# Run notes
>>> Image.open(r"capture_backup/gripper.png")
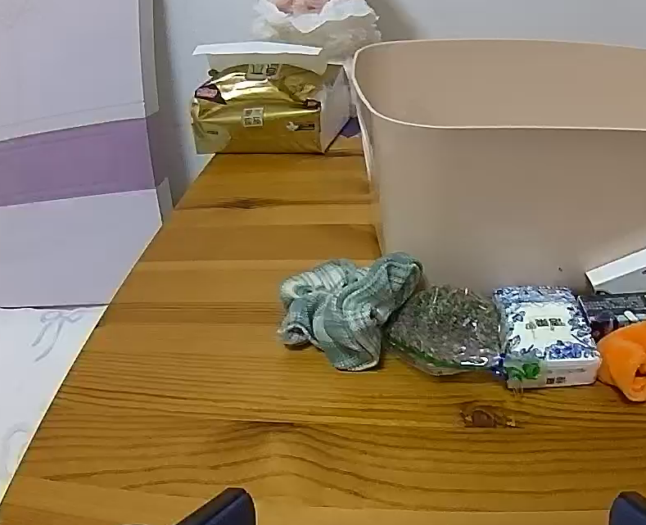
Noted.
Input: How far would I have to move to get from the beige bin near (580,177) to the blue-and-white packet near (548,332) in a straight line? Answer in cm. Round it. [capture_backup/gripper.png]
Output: 8 centimetres.
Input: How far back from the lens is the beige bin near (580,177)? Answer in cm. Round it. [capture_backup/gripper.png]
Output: 29 centimetres.
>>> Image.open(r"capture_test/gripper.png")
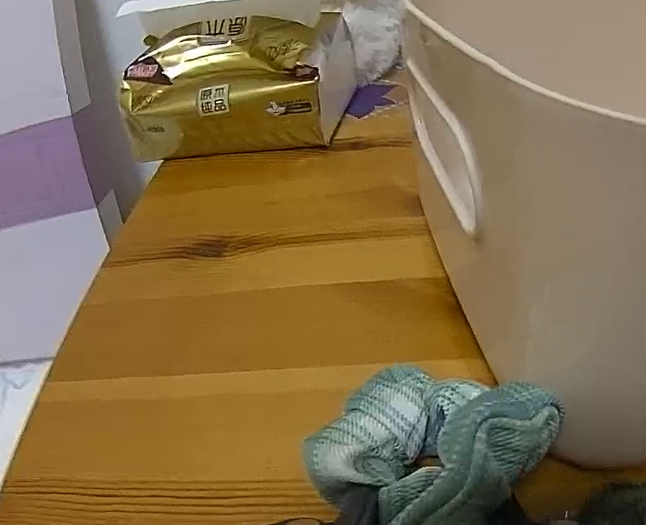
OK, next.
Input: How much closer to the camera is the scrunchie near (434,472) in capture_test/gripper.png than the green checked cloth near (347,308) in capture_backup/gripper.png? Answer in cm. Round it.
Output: 17 centimetres.
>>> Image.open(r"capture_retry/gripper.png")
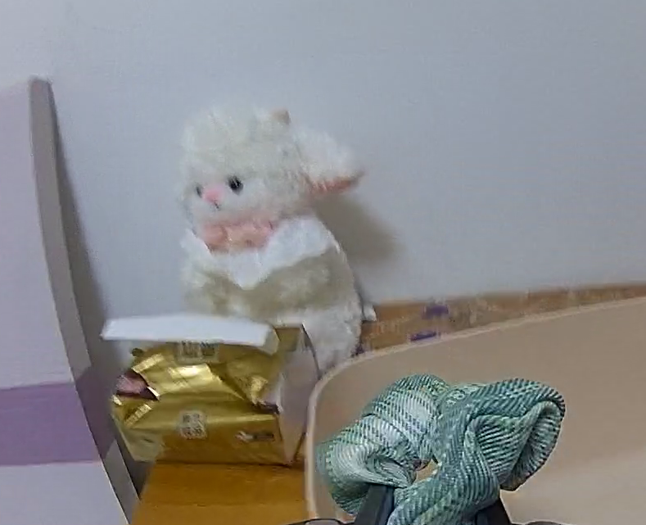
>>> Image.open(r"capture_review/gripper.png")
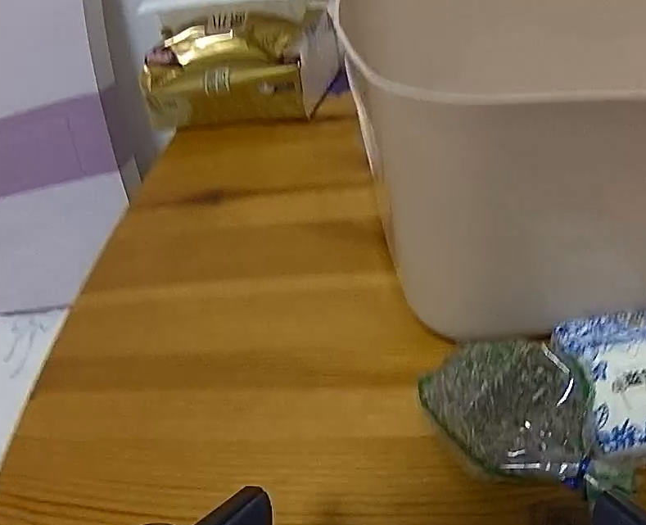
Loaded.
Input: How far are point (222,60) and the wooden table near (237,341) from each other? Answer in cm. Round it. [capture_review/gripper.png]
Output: 26 centimetres.
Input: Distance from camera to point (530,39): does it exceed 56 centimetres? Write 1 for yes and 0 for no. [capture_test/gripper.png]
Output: 0
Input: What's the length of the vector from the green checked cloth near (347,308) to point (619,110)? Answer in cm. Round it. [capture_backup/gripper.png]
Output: 33 centimetres.
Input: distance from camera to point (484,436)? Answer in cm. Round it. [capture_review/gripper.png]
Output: 19 centimetres.
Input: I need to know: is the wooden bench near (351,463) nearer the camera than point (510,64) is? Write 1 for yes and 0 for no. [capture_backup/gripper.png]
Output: 1
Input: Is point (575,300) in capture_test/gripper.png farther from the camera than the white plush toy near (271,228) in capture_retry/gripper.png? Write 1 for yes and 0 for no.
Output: 0
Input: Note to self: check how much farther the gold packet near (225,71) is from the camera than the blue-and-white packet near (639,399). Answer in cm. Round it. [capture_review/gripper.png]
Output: 25 centimetres.
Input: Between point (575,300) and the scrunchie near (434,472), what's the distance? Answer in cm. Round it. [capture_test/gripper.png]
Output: 5 centimetres.
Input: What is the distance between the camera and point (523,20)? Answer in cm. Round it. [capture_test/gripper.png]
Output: 26 centimetres.
